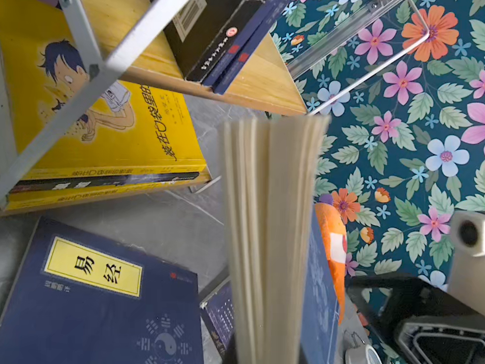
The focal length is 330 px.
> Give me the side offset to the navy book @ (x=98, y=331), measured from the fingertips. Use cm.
That's 14.4 cm to the left.
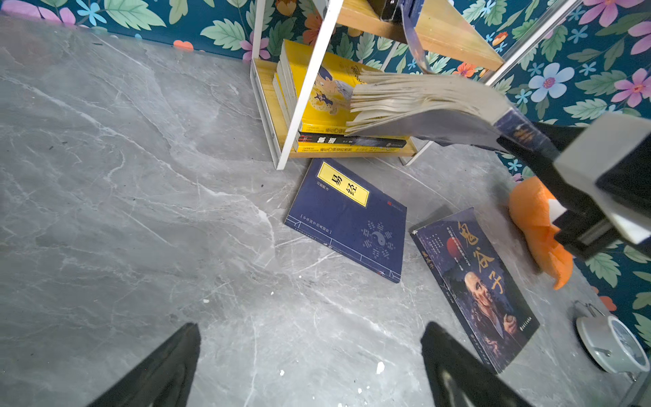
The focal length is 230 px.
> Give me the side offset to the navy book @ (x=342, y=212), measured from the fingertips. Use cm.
That's 4.9 cm to the right.
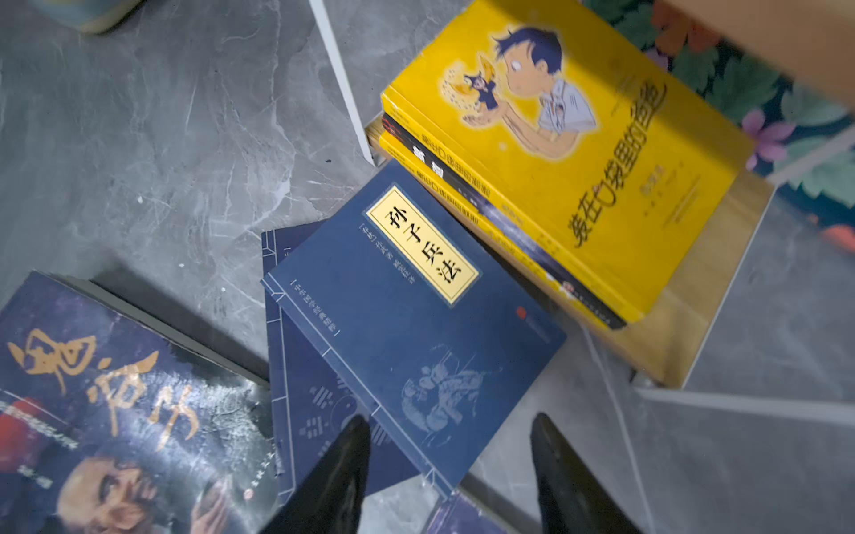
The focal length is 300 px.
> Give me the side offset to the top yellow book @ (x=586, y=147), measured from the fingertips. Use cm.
That's 9.5 cm to the right.
